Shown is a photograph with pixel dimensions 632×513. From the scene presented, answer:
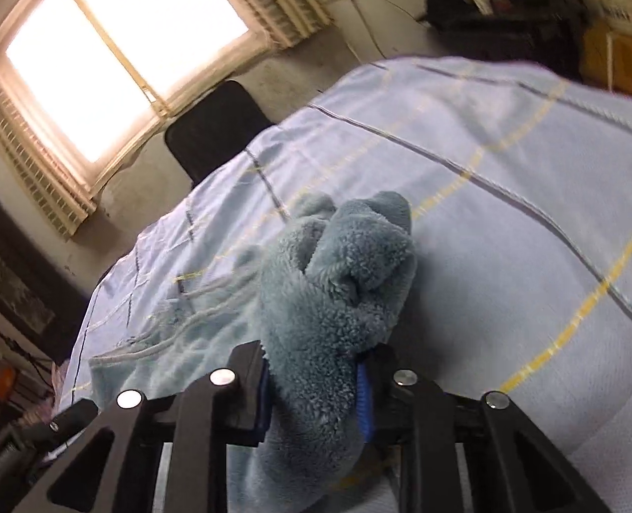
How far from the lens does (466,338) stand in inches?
6.38

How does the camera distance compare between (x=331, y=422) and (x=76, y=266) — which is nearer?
(x=331, y=422)

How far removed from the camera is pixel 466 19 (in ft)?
2.694

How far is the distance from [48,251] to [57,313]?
0.364 m

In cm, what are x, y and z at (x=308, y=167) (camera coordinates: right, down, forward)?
(-1.0, -12.7, 42.3)

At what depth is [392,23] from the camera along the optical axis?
3.638 feet

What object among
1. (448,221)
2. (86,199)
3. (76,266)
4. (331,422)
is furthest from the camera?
(76,266)

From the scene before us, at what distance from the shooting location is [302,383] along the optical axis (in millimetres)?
86

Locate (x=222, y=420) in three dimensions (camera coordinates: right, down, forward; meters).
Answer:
(-0.023, 0.041, 0.066)

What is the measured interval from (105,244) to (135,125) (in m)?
0.658

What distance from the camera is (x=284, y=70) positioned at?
1.172 m

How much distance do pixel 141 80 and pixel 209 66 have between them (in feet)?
1.008

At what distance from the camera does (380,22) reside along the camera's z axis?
1.101 meters

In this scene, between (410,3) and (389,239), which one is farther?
(410,3)

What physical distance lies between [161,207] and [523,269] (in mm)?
1507

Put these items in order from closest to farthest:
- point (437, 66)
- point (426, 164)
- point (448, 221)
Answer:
1. point (448, 221)
2. point (426, 164)
3. point (437, 66)

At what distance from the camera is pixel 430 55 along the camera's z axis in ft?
3.994

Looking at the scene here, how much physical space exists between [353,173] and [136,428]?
33.7 cm

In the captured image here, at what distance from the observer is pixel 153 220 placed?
4.528ft

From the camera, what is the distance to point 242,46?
1.076 metres

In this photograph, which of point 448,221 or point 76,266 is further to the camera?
point 76,266

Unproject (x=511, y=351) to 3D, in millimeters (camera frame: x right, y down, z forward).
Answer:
(109, 54, 141)

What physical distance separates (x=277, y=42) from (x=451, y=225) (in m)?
1.177
